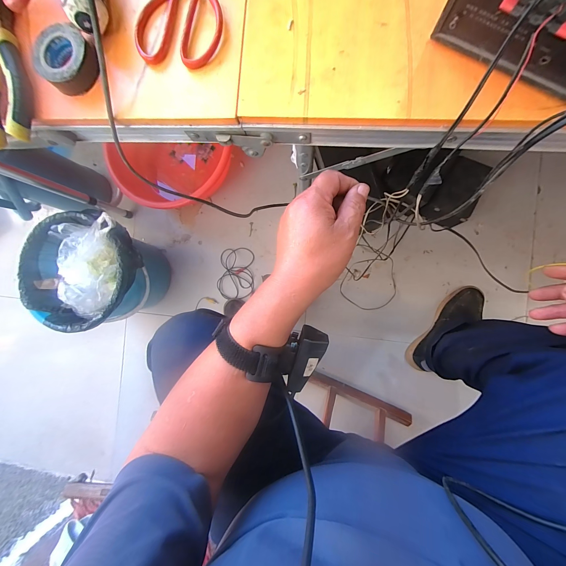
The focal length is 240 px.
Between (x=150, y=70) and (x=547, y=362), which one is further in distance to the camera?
(x=547, y=362)

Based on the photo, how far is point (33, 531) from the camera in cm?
67.9

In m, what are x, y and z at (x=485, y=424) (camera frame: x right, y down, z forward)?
(0.264, 0.184, 0.320)

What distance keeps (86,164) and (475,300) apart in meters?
1.203

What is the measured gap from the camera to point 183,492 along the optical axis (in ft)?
0.666

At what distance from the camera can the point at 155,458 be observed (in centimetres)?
21.8

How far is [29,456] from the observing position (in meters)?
0.916

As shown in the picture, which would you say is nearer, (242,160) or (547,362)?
(547,362)

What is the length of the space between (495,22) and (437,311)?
0.657 metres

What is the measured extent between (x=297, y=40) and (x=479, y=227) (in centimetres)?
72.0

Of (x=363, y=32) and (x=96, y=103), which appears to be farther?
(x=96, y=103)

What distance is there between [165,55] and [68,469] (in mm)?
1297

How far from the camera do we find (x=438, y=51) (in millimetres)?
205

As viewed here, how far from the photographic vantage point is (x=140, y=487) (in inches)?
7.75

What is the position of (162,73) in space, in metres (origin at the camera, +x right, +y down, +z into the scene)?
(-0.114, -0.198, 0.232)

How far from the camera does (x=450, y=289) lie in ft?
2.298

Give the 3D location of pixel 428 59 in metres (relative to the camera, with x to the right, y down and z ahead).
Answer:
(0.122, -0.188, 0.206)

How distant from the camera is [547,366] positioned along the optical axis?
1.010 feet

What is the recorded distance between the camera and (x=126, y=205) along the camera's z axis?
778 millimetres

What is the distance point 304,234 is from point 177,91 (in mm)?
179

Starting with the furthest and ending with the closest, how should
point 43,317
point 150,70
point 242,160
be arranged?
point 242,160, point 43,317, point 150,70

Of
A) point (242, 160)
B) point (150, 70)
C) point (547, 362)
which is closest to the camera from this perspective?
point (150, 70)

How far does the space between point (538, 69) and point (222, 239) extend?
27.90 inches
